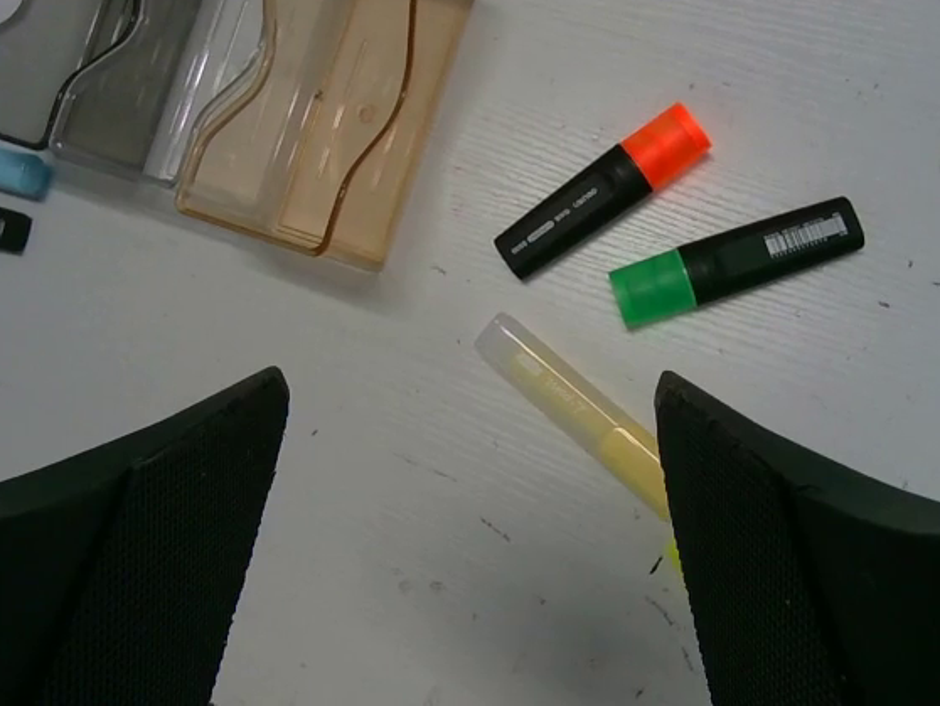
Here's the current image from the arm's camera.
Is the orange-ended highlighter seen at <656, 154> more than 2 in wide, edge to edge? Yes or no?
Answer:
No
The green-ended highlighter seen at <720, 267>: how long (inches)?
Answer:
Approximately 4.1 in
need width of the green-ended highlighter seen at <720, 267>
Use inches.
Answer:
Approximately 1.0 in
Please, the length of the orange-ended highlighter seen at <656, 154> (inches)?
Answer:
Approximately 4.0 in
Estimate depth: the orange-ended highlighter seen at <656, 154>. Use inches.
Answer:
Approximately 11.4 in
